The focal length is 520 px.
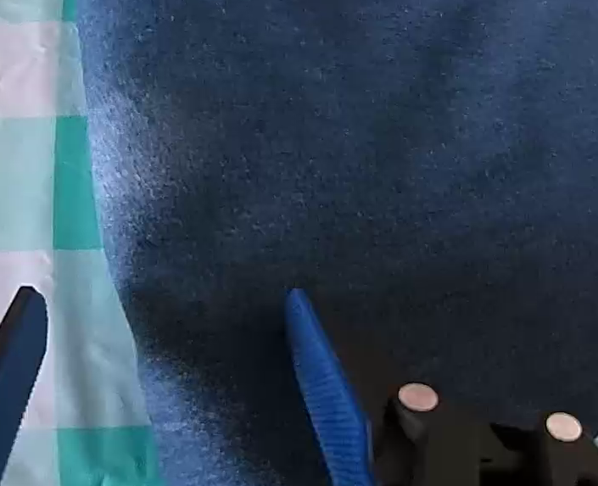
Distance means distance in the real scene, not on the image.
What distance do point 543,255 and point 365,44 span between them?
0.338 feet

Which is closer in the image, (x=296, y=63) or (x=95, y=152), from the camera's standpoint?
(x=95, y=152)

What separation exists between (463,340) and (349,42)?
0.381 feet

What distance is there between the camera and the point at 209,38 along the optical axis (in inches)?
6.61

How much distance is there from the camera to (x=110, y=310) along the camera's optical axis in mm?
147

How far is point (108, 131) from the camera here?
0.145m

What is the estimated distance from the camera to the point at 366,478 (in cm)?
7.5

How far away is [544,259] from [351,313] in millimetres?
78

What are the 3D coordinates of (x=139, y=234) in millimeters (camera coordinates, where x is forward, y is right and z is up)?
(131, -41, 2)

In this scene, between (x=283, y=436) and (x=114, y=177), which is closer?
(x=283, y=436)

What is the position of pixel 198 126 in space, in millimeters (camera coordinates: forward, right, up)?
(151, -30, 35)

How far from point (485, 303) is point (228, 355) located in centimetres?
7.9

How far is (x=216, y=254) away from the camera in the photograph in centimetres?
13.3

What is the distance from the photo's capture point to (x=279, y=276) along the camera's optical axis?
5.33 inches

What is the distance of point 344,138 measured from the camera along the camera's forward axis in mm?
168

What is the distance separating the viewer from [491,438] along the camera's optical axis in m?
0.081

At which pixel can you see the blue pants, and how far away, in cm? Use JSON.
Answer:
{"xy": [383, 137], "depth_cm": 17.4}

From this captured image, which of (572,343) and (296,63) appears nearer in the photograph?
(572,343)
